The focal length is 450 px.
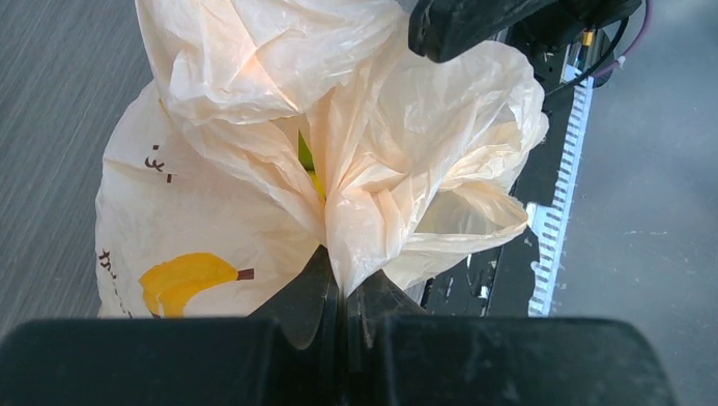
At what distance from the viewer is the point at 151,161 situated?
0.179 meters

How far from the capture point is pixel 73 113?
0.366 metres

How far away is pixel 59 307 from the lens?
0.341 metres

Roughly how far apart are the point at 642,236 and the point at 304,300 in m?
0.517

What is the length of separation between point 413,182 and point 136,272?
4.73 inches

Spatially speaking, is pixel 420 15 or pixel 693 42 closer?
pixel 420 15

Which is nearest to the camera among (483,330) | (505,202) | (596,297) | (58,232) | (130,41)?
(483,330)

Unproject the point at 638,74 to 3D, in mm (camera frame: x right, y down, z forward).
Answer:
(336, -155, 535)

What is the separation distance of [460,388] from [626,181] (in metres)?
0.554

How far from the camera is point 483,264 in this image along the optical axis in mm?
439

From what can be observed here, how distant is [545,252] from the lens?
45.9cm

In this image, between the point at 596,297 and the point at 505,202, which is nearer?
the point at 505,202

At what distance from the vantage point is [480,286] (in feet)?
1.425

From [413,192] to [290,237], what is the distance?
5.4 centimetres

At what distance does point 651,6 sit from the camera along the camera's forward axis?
0.560 m

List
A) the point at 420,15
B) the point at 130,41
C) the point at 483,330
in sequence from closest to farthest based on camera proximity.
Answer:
the point at 483,330 → the point at 420,15 → the point at 130,41

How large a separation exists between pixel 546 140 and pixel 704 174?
0.714ft

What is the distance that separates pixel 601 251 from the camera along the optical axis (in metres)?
0.477

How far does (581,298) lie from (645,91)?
0.878 ft

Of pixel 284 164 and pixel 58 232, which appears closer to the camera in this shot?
pixel 284 164

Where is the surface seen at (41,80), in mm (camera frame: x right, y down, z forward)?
(-266, -103, 364)

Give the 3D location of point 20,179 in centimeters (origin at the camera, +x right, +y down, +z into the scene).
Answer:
(-27.0, -1.9, 34.8)

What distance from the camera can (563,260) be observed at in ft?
1.518
